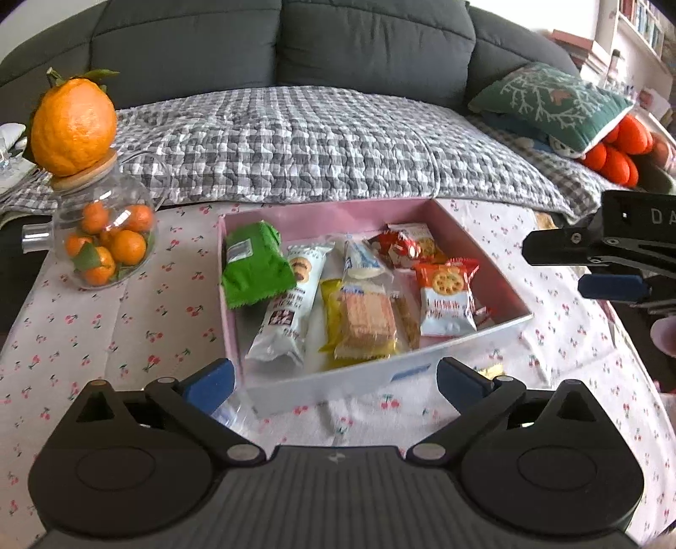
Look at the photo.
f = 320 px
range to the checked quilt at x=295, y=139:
39.2cm.
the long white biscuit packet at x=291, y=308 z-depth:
23.9cm.
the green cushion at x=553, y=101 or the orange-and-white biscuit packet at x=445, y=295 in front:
The orange-and-white biscuit packet.
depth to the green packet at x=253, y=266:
23.2cm.
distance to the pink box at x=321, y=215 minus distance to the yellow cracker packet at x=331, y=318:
8.7cm.
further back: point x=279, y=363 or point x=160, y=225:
Point x=160, y=225.
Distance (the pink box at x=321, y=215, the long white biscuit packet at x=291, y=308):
13.5cm.
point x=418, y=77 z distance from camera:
70.9cm.
